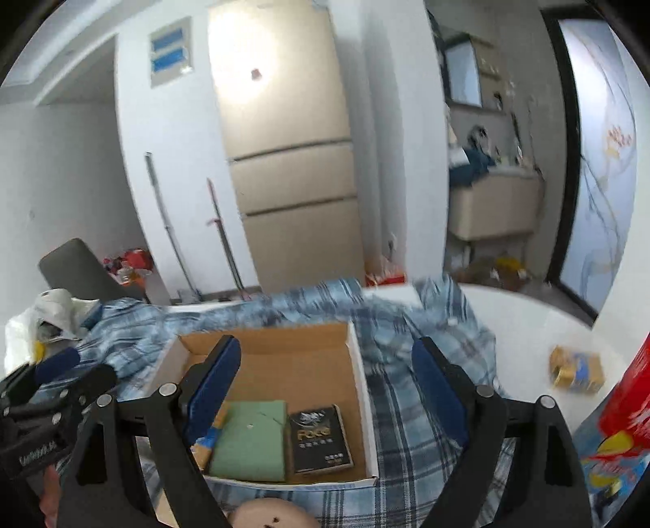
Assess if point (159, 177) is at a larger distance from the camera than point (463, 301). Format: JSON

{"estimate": true}

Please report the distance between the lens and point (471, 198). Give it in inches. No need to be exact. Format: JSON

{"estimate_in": 44}

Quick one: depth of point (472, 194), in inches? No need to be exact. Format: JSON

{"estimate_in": 43}

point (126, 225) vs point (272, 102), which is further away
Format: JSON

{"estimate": "point (126, 225)"}

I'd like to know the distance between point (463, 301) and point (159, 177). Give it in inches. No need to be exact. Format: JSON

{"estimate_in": 69}

